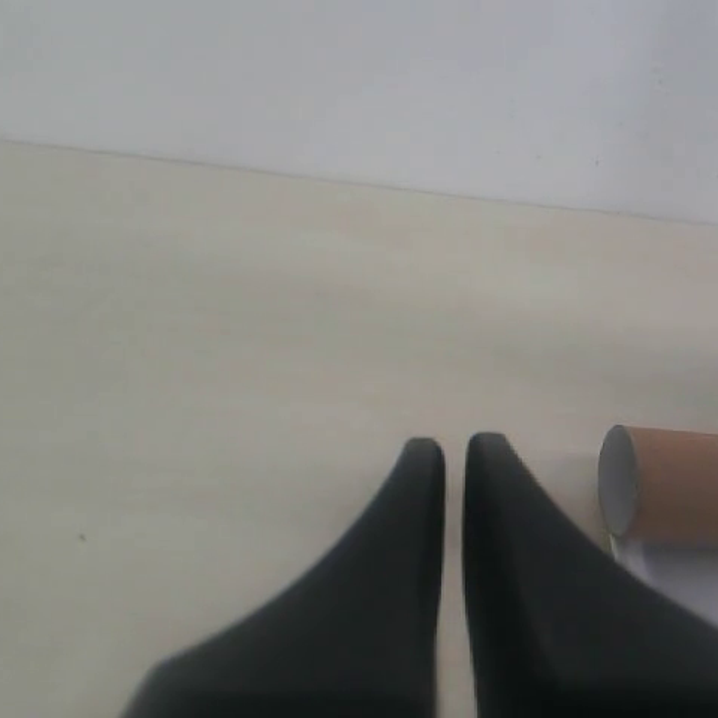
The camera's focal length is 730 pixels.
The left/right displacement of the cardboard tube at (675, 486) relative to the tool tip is 9 centimeters to the right.
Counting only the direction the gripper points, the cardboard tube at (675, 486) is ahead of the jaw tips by 18 centimeters.
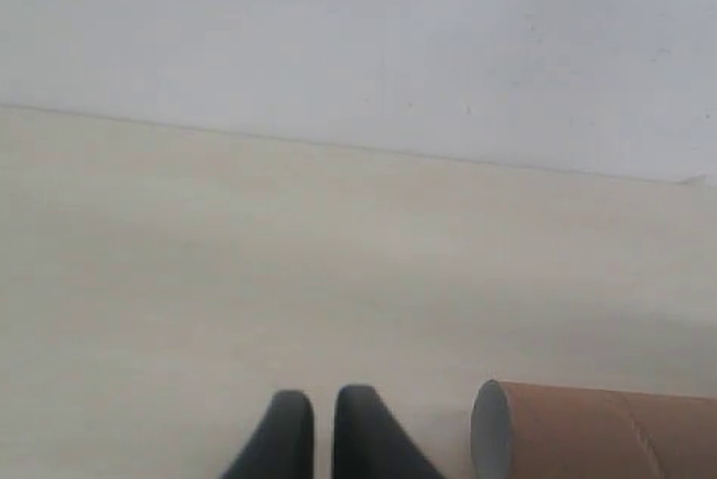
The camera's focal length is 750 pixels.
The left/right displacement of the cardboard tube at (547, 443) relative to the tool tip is 9 centimeters to the right.
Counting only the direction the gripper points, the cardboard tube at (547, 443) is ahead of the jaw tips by 17 centimeters.
